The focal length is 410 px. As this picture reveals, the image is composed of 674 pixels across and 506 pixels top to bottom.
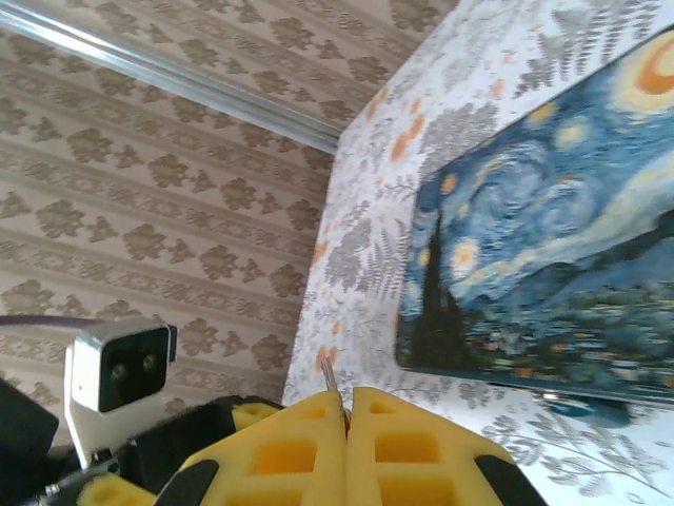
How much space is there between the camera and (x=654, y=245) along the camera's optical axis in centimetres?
12.7

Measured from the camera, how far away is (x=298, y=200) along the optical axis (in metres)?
0.860

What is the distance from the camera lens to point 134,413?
226 mm

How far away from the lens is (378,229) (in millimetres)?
517

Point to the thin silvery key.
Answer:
[329, 375]

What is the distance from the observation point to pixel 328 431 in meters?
0.072

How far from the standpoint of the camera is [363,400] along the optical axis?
0.084m

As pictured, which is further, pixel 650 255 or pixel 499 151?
pixel 499 151

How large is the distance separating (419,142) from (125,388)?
1.280 feet

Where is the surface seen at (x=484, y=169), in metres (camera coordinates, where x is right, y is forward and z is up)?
(0.077, 0.219, 0.045)

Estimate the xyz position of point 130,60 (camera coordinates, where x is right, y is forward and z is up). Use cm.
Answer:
(-39.1, 75.8, 35.7)

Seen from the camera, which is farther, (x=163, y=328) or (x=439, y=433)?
(x=163, y=328)

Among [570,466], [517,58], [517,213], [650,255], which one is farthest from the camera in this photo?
[517,58]

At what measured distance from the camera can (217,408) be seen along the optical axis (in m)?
0.257

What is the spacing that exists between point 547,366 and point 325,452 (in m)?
0.117

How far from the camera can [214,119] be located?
2.698ft

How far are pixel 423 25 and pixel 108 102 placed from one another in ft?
1.889

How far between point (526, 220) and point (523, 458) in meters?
0.145
